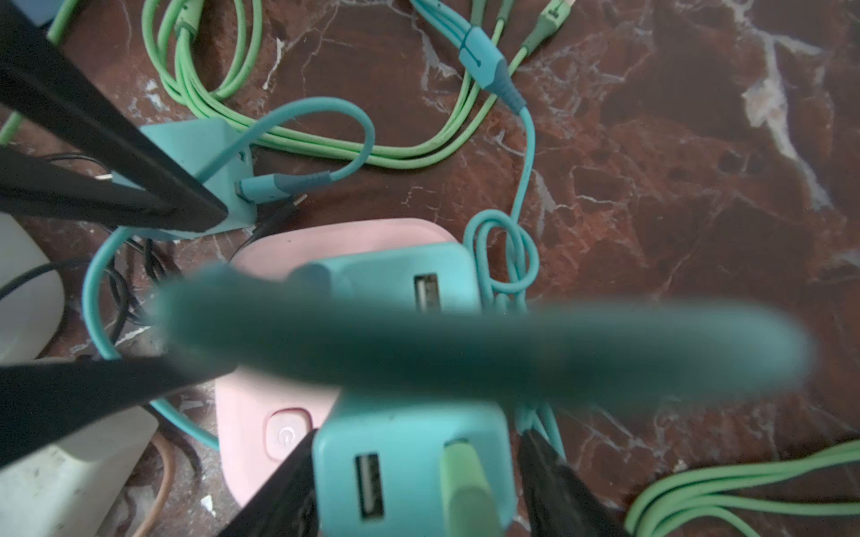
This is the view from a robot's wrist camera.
To get the pink power strip located at [270, 411] over to the green-cabled plug located at [544, 30], would it have to go right or left in the image? -> Right
Up or down: where is the pink power strip located at [270, 411] in the image relative to the green-cabled plug located at [544, 30]? -> Down
